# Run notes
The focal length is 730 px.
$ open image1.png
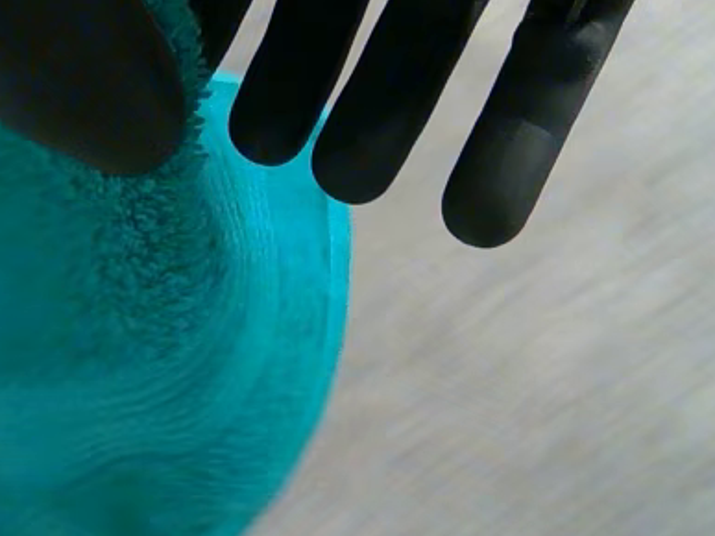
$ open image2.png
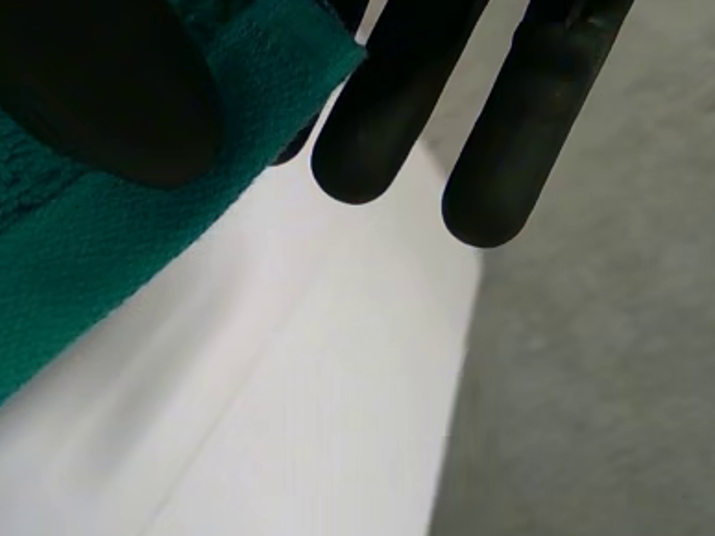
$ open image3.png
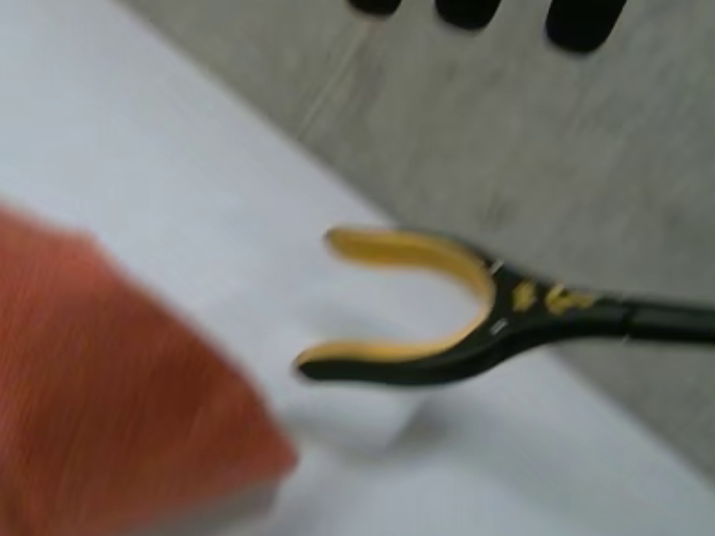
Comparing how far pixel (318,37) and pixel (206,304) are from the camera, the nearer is pixel (206,304).
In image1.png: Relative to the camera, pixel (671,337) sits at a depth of 0.652 meters.
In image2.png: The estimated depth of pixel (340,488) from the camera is 0.309 meters.
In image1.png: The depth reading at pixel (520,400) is 0.627 meters.
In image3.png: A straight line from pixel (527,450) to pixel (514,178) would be 0.255 meters long.
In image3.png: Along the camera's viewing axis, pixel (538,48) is 0.644 meters out.
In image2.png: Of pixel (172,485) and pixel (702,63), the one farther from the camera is pixel (702,63).
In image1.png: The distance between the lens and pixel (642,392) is 0.648 meters.
